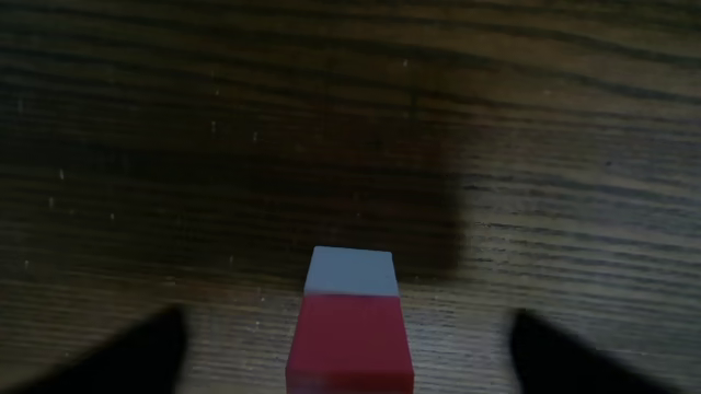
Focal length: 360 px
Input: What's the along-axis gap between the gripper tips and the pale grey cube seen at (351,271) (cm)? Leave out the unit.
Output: 1.3
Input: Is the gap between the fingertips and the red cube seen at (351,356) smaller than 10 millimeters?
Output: No
